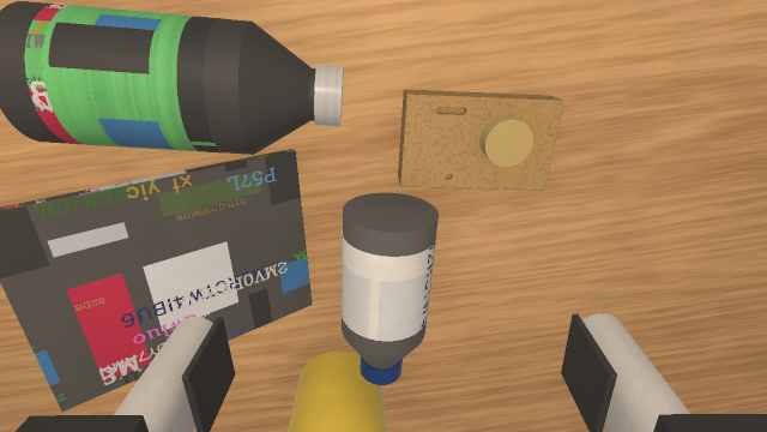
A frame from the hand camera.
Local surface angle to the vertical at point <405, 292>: 72 deg
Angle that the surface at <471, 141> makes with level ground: 0 deg
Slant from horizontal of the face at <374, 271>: 21 deg
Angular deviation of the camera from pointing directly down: 25 deg
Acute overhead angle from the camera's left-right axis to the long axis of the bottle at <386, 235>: 87 deg
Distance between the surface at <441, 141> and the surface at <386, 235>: 7 centimetres
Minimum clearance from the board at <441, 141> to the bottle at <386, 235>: 1 centimetre
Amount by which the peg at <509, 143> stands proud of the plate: 1 centimetre
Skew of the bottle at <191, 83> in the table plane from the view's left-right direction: 5 deg
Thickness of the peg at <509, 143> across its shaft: 3 centimetres
